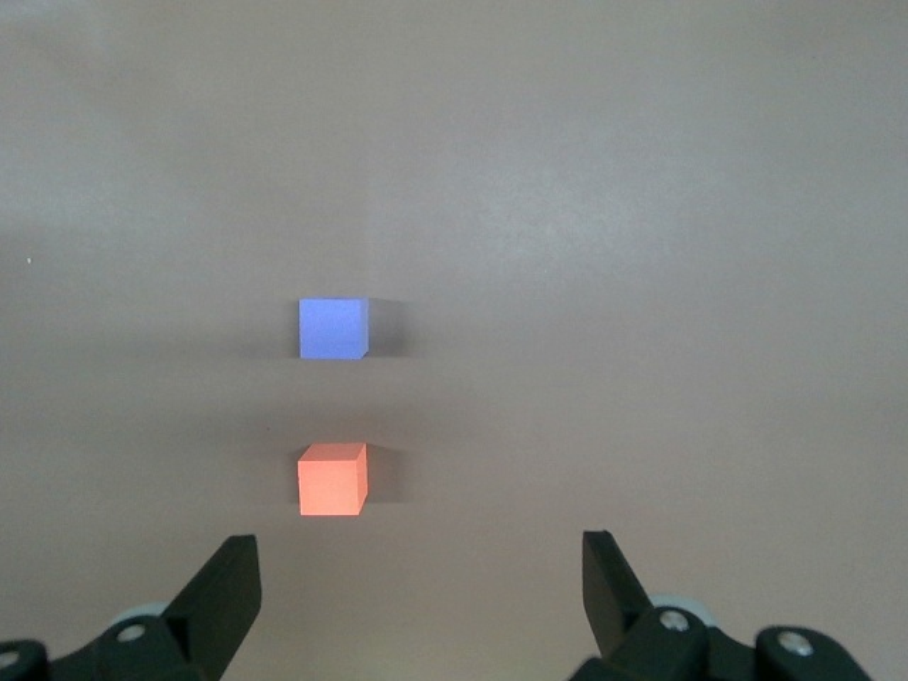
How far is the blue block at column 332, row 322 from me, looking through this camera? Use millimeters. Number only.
548
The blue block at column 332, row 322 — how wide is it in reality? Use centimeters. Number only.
6.7
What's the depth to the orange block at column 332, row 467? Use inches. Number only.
22.5
